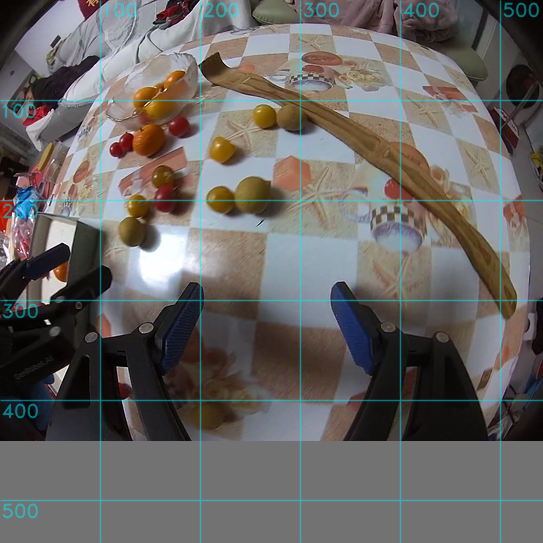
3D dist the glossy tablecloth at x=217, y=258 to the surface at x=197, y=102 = 19 cm.
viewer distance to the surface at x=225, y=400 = 12 cm.
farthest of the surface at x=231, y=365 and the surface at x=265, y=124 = The surface at x=265, y=124.
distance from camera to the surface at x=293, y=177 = 16 cm.
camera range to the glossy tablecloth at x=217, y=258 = 15 cm.
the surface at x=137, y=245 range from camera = 17 cm.
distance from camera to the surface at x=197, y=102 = 20 cm.
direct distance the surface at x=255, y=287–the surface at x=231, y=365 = 7 cm.
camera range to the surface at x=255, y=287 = 14 cm.
